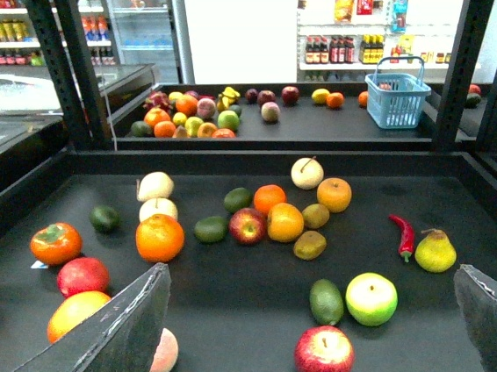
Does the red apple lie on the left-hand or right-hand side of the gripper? Right.
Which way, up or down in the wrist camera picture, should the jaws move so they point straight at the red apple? Down.
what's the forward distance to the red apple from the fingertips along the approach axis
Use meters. 0.227 meters.
